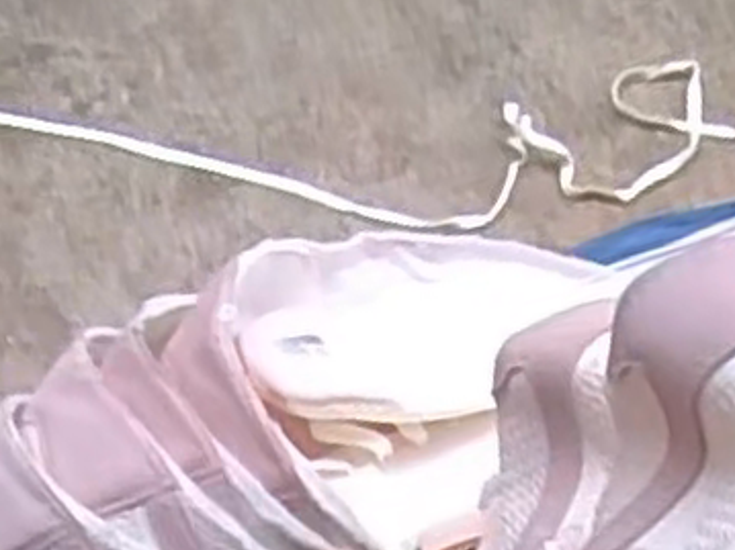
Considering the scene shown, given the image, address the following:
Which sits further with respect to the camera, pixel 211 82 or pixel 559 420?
pixel 211 82

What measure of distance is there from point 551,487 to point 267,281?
211 mm

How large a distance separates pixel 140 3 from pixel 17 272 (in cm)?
24.7

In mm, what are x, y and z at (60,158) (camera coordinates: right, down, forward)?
(-212, -80, 970)

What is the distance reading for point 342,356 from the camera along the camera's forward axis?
567 mm

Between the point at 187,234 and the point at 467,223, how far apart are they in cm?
18.3

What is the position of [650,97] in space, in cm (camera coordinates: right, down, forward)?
(19.0, -12.0, 96.3)

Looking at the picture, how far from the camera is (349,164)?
3.123 ft

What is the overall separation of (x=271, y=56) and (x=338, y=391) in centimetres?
51.1

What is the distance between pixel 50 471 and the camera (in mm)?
498

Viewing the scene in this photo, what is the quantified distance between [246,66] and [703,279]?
2.326 feet

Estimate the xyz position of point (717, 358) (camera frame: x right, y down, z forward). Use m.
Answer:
(0.077, 0.019, 0.314)

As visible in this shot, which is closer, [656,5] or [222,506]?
[222,506]

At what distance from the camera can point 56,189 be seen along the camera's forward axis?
952 millimetres

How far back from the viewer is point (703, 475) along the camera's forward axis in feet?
1.09

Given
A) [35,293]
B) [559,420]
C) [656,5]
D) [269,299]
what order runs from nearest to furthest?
[559,420] → [269,299] → [35,293] → [656,5]

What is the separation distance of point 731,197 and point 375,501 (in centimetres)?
46.8

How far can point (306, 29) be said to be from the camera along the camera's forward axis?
1.02 m

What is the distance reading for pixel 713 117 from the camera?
3.125 ft

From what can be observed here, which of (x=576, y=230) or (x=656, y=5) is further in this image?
(x=656, y=5)

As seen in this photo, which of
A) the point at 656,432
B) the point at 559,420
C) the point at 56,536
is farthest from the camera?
the point at 56,536

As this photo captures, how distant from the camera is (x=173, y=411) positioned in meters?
0.49

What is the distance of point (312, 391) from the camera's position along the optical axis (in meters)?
0.54
